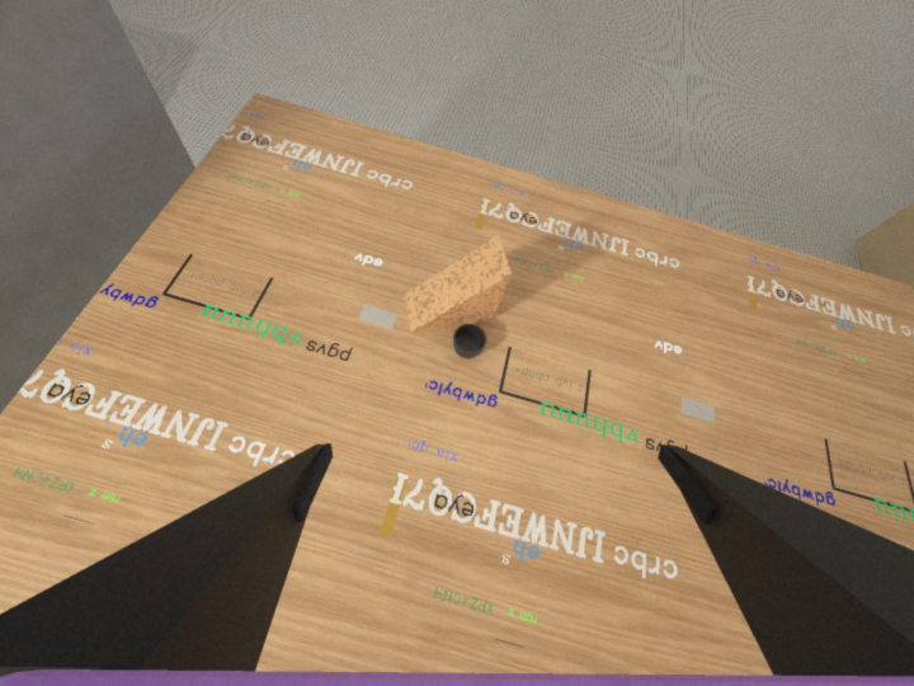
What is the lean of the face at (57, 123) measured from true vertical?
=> 0°.
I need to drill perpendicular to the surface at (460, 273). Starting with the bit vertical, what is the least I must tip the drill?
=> 44°.
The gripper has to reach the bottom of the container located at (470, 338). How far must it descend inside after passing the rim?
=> 12 millimeters.
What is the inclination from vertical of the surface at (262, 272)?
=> 90°.
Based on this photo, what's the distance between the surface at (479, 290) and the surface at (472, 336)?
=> 58 millimeters.
